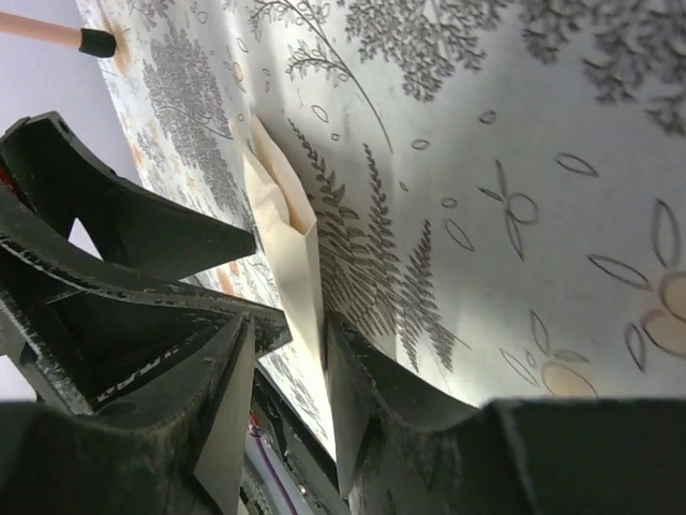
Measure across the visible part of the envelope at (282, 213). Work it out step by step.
Physical span ≈ 9.6 cm
Edges: (254, 116), (322, 346)
Span in the image = √((322 − 254)² + (346 − 116)²) = 240 px
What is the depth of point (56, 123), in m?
0.206
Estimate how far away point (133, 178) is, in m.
0.647
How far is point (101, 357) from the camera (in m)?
0.164
